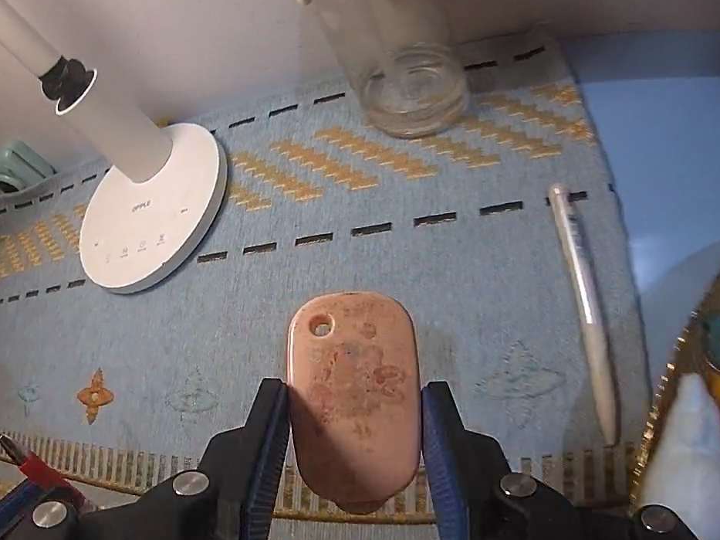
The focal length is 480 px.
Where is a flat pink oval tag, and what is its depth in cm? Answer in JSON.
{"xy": [351, 386], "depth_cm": 11.8}
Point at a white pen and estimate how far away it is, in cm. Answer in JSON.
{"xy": [581, 301], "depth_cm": 22.3}
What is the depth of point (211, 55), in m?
0.333
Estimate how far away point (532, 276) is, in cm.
24.6
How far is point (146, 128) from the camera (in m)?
0.354
